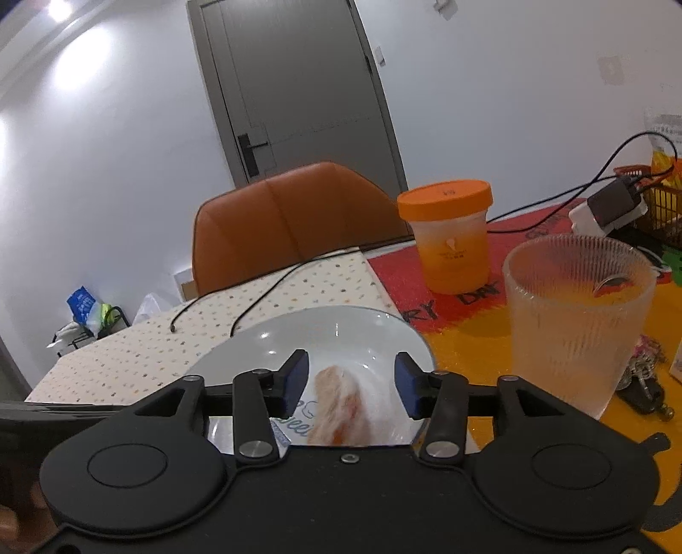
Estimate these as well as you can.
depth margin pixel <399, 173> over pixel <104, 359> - 1270 mm
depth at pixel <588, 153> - 493 mm
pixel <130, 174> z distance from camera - 1387 mm
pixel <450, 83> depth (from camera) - 886 mm
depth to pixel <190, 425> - 62 mm
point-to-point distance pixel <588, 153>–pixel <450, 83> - 583 mm
